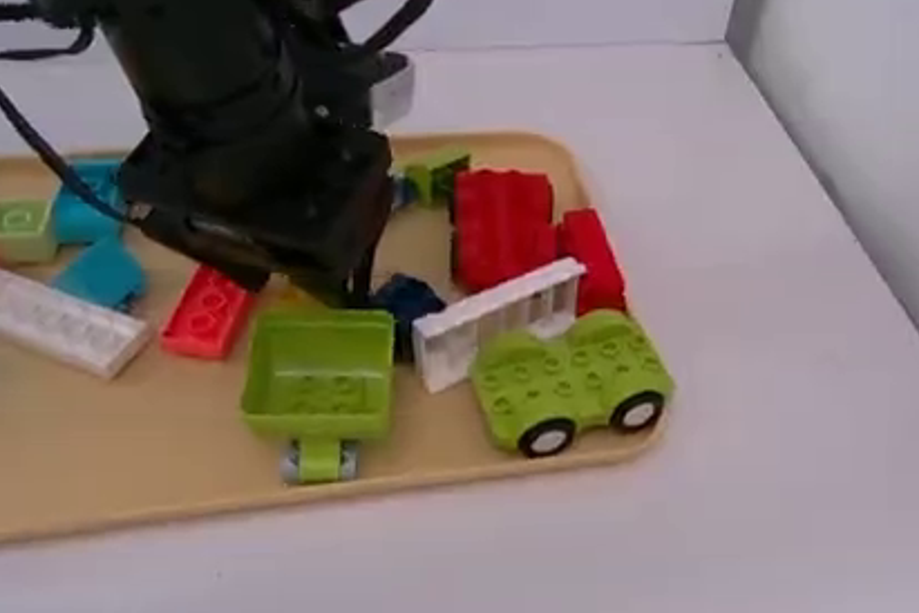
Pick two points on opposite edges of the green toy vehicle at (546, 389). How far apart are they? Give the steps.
Real span ≈ 9.1 cm
Edge pixels: (482, 407), (659, 358)
Apparent span = sqrt((659 - 482)^2 + (407 - 358)^2) = 184 px
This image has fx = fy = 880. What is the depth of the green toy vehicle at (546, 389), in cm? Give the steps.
Depth = focal length * real span / apparent span = 880 * 9.1 / 184 = 43.5 cm
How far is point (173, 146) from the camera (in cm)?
32.9
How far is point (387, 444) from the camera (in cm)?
42.4
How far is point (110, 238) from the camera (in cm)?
46.5
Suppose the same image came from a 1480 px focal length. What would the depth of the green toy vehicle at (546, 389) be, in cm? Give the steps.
Depth = focal length * real span / apparent span = 1480 * 9.1 / 184 = 73.2 cm
